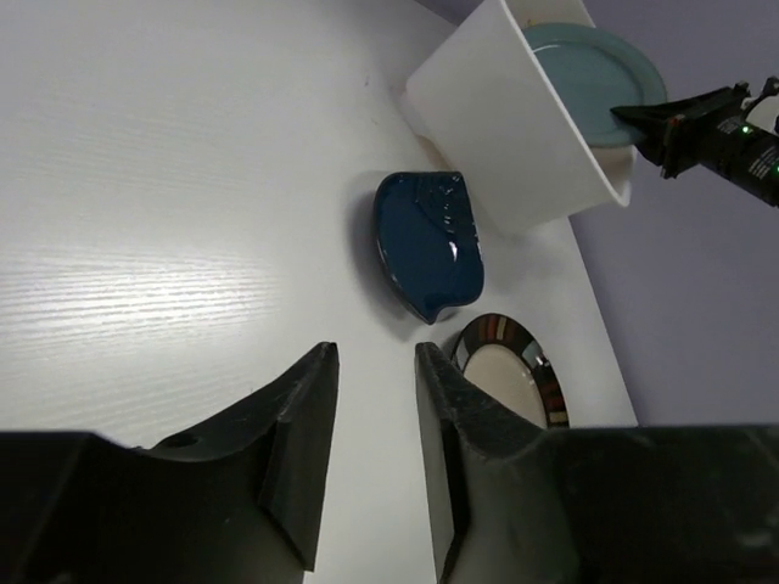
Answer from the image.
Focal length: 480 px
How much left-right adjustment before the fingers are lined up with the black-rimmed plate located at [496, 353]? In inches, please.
right: 4.8 in
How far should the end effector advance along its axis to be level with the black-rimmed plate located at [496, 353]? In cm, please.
approx. 20.4 cm
